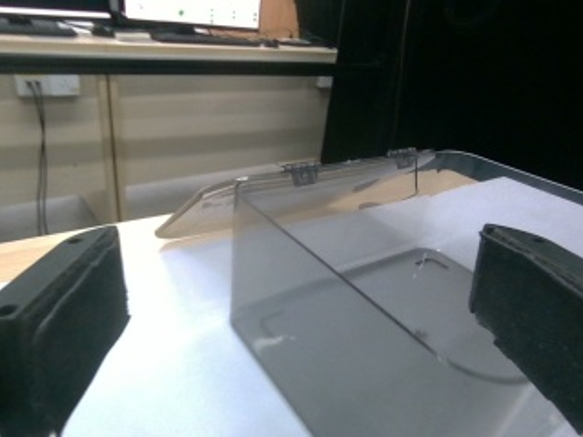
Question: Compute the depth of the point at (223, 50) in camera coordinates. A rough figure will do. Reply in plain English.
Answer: I'd say 1.39m.

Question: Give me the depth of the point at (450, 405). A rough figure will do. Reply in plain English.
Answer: It's 0.14m away.

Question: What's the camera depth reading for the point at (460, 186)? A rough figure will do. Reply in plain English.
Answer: It's about 0.36m away.

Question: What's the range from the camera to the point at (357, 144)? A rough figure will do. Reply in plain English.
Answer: 1.55m or so.

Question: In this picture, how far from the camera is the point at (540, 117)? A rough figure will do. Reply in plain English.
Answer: It's about 1.12m away.

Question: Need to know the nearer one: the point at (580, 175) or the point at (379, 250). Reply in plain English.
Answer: The point at (379, 250) is closer to the camera.

